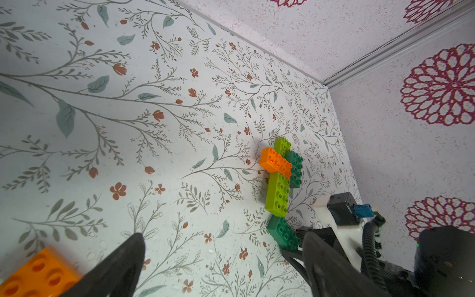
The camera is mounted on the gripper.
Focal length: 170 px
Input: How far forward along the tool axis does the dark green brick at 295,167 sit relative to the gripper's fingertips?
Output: around 21.6 centimetres
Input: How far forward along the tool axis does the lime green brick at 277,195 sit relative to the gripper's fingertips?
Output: around 15.6 centimetres
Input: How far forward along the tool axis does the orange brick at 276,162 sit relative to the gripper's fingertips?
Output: around 19.6 centimetres
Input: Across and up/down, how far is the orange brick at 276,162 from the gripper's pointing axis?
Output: right 9.2 centimetres, down 7.3 centimetres
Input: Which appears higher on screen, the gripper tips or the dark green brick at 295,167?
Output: the dark green brick at 295,167
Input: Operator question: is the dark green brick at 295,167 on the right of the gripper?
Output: yes
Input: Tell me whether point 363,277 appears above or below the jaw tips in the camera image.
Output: below
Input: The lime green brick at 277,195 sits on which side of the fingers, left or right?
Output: right
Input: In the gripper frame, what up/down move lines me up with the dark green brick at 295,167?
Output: down 9.6 centimetres
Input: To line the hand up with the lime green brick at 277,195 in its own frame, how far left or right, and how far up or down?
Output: right 8.9 centimetres, down 11.0 centimetres
